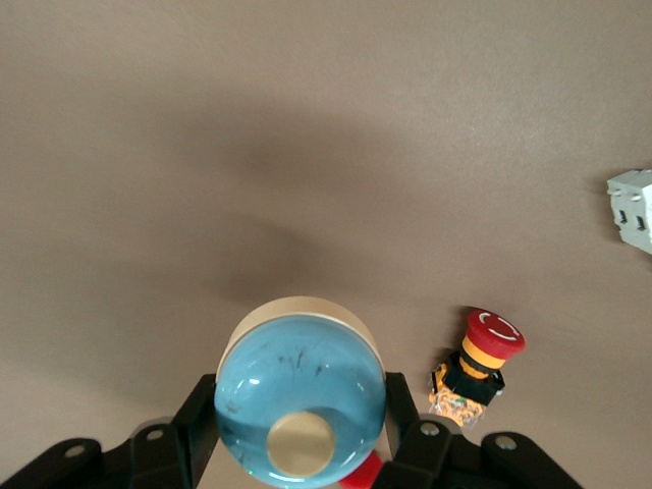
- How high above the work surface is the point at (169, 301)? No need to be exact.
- Approx. 0 cm
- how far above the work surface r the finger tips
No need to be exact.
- Approx. 12 cm
